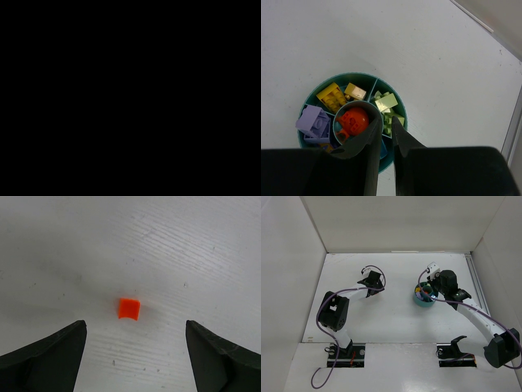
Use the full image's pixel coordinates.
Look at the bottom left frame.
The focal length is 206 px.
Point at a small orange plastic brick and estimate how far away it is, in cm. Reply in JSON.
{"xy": [129, 308], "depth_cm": 16.9}
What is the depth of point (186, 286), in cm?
17.9
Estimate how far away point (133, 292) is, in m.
0.171
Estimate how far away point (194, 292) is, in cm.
18.1
